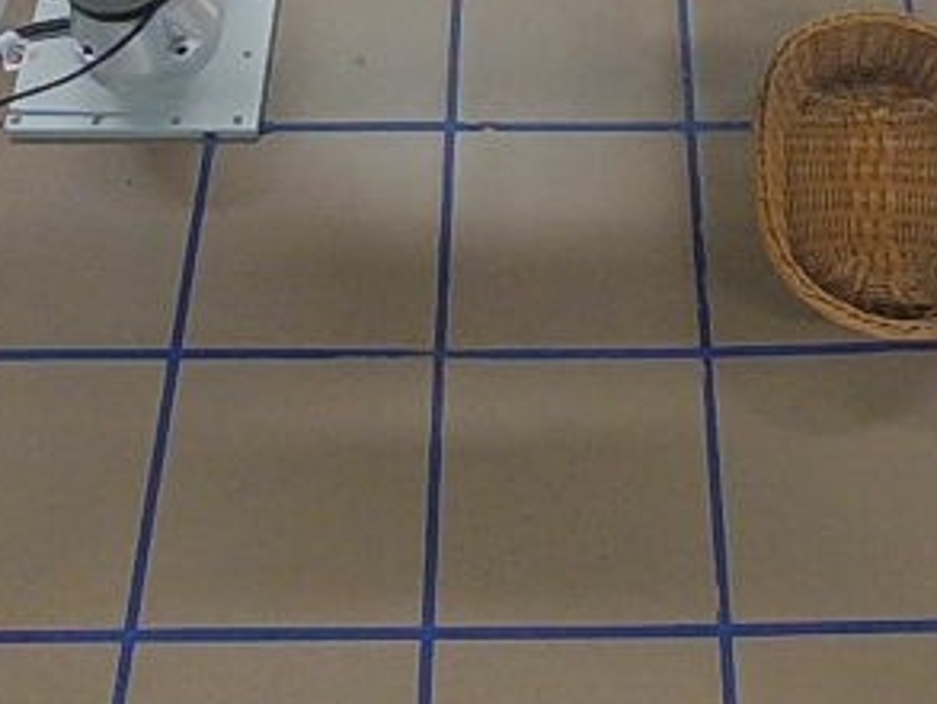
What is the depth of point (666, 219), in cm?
112.8
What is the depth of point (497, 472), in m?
1.01
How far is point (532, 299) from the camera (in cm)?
109.0
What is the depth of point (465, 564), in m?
0.97
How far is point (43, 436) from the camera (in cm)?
102.8
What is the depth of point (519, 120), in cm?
118.6
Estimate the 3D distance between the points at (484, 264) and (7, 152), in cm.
49.0
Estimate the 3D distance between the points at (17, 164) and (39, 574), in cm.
40.3
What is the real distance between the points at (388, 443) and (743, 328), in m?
0.33
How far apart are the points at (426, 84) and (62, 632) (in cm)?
59.1
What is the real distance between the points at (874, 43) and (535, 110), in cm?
34.4
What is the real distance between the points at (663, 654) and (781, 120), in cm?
50.1
